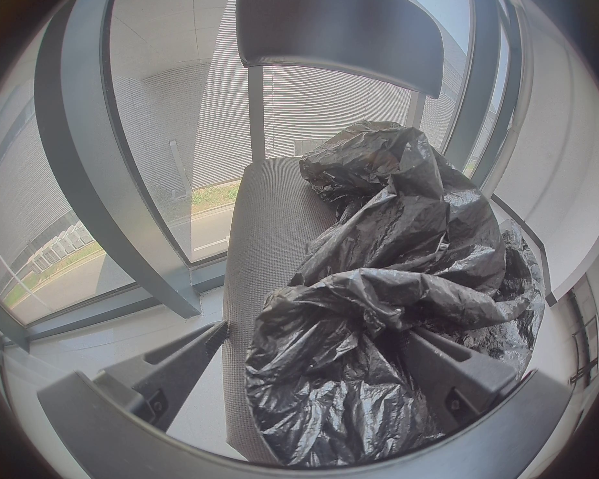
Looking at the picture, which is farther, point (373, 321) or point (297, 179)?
point (297, 179)

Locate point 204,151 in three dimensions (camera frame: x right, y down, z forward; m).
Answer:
(-0.223, -0.207, 0.334)

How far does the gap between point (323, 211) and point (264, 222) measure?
59 mm

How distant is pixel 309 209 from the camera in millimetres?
167

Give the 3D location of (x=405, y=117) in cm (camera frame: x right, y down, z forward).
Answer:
(24.7, -28.5, 29.3)

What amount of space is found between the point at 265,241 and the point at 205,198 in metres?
0.379

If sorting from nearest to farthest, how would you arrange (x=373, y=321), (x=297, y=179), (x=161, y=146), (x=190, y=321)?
(x=373, y=321), (x=297, y=179), (x=161, y=146), (x=190, y=321)

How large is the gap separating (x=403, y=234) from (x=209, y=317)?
596 millimetres

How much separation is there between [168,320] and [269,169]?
0.599m

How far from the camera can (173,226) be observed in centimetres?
41.8

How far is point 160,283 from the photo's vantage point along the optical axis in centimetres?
31.7

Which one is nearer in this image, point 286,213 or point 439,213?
point 439,213

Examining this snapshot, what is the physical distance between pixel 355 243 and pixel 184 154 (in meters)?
0.421

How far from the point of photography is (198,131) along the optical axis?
296 millimetres

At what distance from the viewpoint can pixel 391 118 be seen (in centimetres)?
30.0

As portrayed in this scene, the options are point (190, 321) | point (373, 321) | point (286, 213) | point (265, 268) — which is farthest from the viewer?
point (190, 321)

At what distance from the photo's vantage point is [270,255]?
0.130 metres

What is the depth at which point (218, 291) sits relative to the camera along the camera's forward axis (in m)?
0.545

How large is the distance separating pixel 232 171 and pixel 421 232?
450mm

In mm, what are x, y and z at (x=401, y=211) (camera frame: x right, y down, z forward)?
(56, -15, 82)

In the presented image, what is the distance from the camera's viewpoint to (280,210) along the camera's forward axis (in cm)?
16.6

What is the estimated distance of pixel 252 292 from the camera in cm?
11.2

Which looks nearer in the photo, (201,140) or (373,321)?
(373,321)
